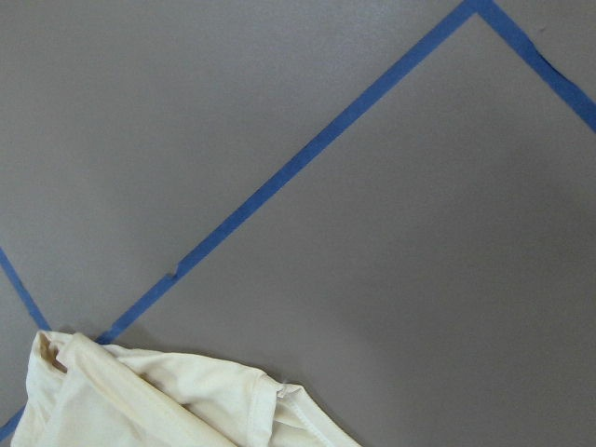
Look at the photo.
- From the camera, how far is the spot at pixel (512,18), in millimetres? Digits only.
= 238
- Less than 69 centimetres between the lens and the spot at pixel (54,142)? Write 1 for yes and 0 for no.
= 1
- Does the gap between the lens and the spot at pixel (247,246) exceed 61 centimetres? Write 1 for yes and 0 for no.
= 0
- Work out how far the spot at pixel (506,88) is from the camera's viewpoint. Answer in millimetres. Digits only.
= 240
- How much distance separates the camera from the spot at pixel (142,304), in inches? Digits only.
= 12.6
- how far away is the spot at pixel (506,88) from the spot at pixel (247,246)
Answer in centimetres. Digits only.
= 18.4
